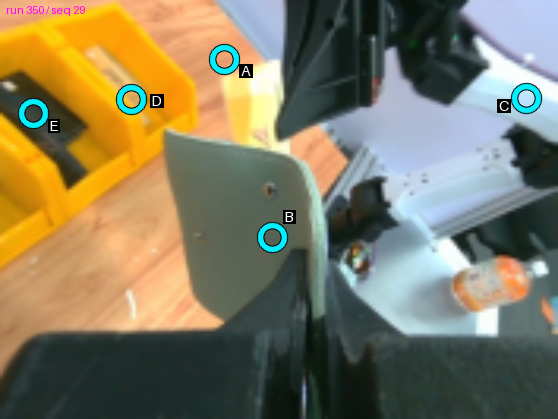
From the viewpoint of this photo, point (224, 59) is 29.7 inches away.
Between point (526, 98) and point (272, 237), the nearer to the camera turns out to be point (272, 237).
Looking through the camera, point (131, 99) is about 22.6 inches away.
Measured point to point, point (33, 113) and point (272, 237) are 16.3 inches apart.
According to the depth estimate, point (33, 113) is 18.1 inches from the camera.
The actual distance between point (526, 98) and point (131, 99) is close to 19.6 inches.
